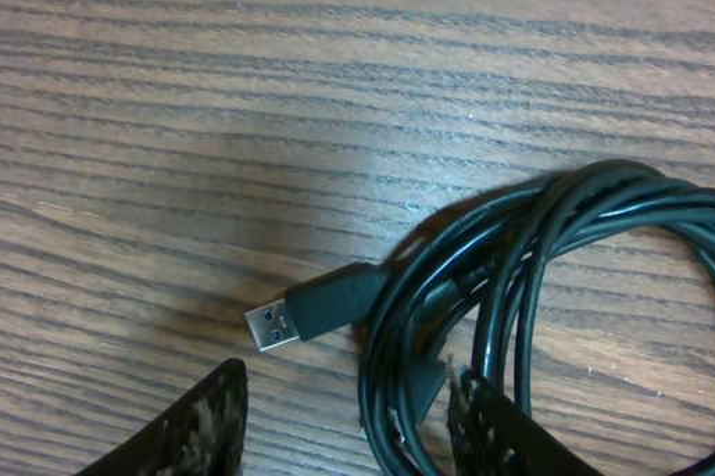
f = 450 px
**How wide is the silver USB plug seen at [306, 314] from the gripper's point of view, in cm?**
1.5 centimeters.

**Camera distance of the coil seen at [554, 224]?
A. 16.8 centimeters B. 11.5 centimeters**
B

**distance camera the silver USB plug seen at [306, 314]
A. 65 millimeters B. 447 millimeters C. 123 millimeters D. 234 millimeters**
C

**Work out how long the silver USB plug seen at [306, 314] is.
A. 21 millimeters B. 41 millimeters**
B

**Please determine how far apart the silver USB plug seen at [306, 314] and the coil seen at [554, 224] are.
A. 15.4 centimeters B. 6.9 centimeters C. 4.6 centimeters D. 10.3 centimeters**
B

